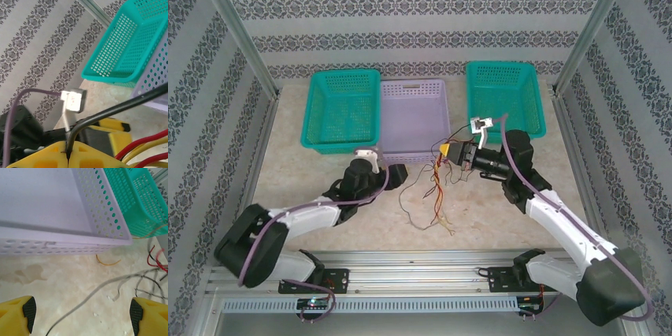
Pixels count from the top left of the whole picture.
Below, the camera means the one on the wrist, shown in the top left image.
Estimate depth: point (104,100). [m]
0.570 m
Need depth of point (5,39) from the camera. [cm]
66.2 cm
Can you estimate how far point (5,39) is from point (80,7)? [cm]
39.9 cm
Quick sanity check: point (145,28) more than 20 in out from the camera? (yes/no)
Yes
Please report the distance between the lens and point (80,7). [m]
0.803 m
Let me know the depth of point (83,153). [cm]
7.5 cm
